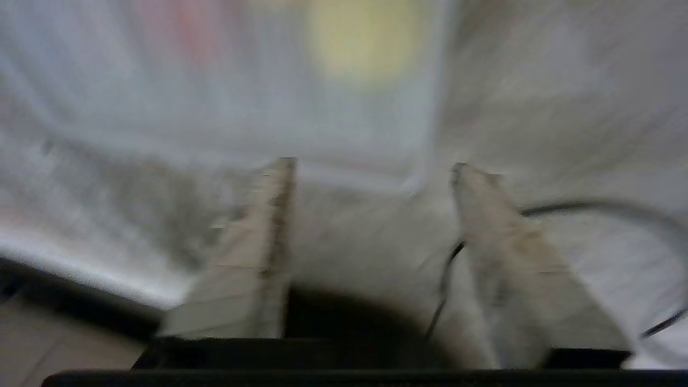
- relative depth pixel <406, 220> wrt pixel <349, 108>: 0.08 meters
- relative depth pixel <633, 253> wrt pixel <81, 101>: -0.08 meters
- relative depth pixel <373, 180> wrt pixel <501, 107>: 0.09 meters
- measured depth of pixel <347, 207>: 0.36 meters
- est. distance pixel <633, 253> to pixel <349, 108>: 0.27 meters
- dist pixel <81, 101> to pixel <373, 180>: 0.32 meters
